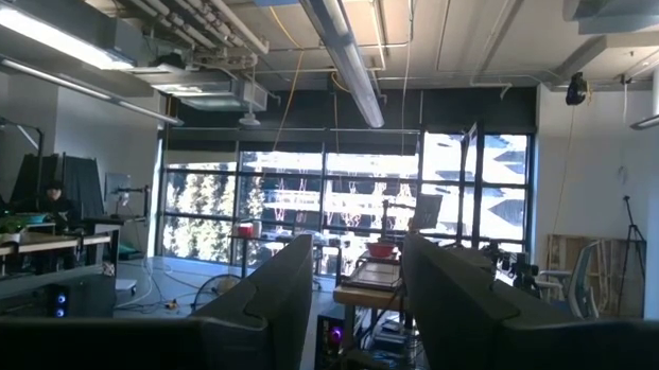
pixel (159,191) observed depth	5.2 metres
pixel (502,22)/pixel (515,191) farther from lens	pixel (515,191)
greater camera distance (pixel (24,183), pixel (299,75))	pixel (299,75)
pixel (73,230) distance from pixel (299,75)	3.0 metres
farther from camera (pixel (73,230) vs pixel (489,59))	pixel (489,59)
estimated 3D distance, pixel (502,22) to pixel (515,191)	2.2 metres
